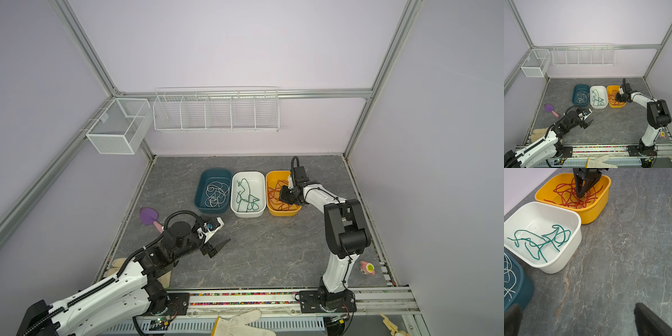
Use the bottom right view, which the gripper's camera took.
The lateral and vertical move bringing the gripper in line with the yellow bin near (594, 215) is 5.7 cm right and 1.1 cm up.
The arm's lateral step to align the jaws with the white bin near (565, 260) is 2.1 cm left.
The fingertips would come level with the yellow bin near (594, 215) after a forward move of 26.6 cm.
